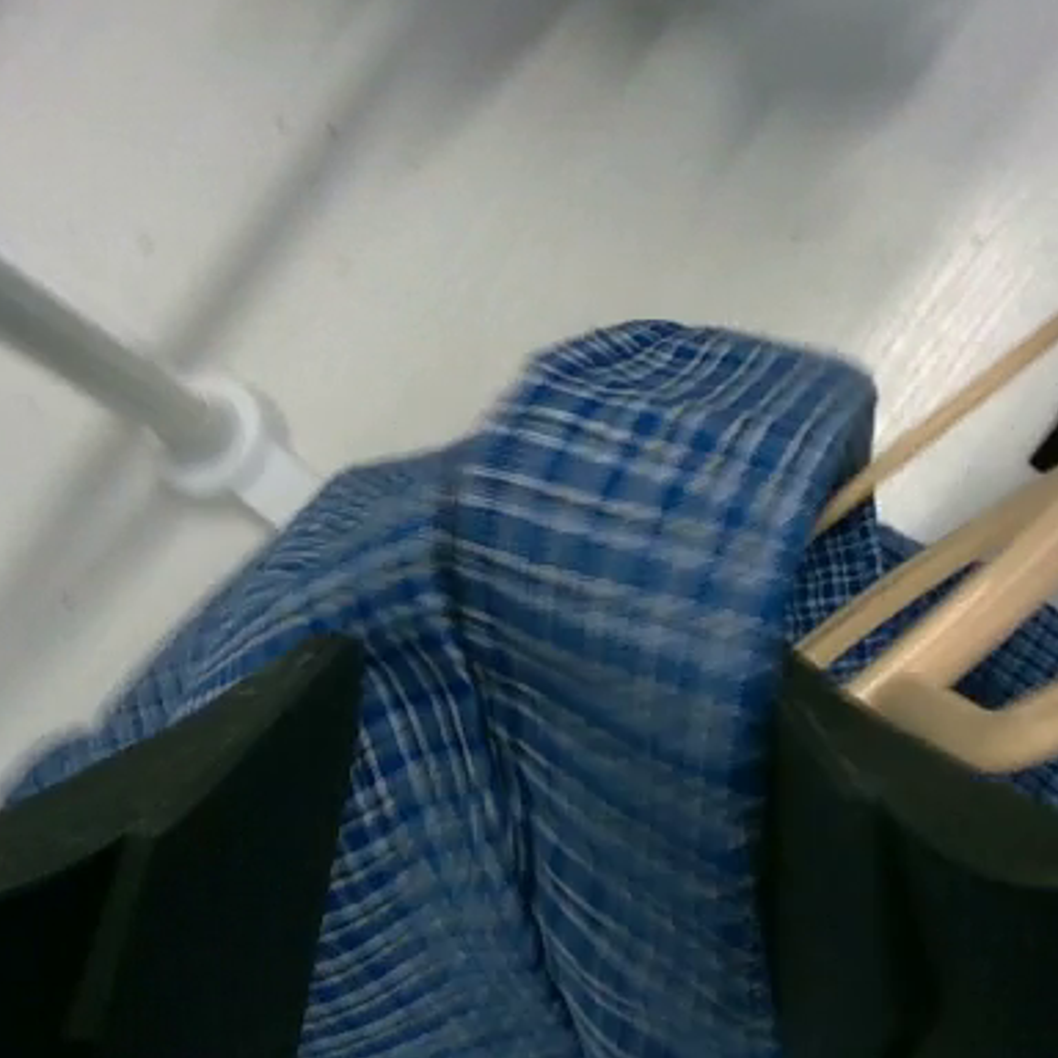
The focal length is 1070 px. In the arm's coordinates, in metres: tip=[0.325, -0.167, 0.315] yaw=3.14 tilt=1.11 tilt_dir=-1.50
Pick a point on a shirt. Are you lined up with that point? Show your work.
Shirt: at (602, 687)
Spot straight below the gripper: (523, 631)
Offset right in the picture ≈ 0.013 m
Offset up in the picture ≈ -0.009 m
Picture right, in the arm's axes = (cos(yaw), sin(yaw)) = (cos(3.14), sin(3.14)) = (-1.000, 0.002)
Picture up, in the arm's axes = (-sin(yaw), cos(yaw)) = (-0.002, -1.000)
Move = offset right * picture right + offset up * picture up = 0.013 * (-1.000, 0.002) + (-0.009) * (-0.002, -1.000) = (-0.013, 0.009) m
Goal = tip + move = (0.325, -0.167) + (-0.013, 0.009) = (0.312, -0.158) m
Length of the move = sqrt((-0.013)^2 + 0.009^2) = 0.016 m
Lined up (within 0.02 m)? 0.016 < 0.02, so yes
